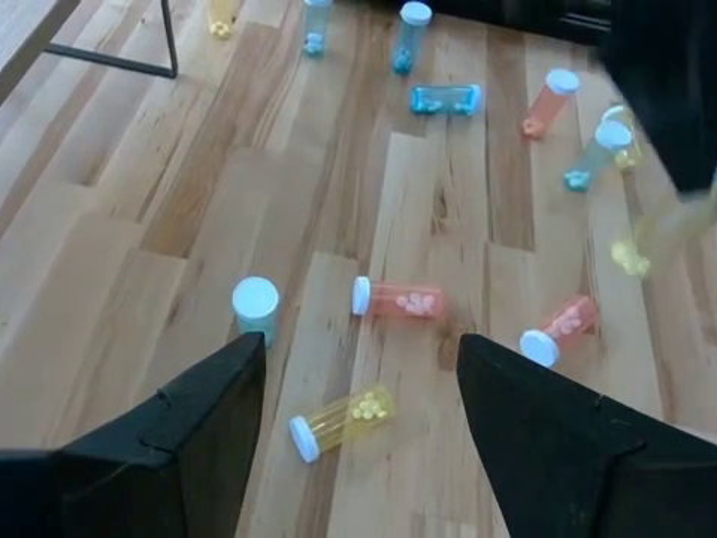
Input: Is it false or true that the pink bottle at (378, 298) lies on the side of the white cap at (538, 345) opposite the left?
Output: False
Input: Imagine a barrier running down the left edge of the frame. Which would be nearer to it sideways, the white cap at (538, 345) or the pink bottle at (378, 298)?
Output: The pink bottle
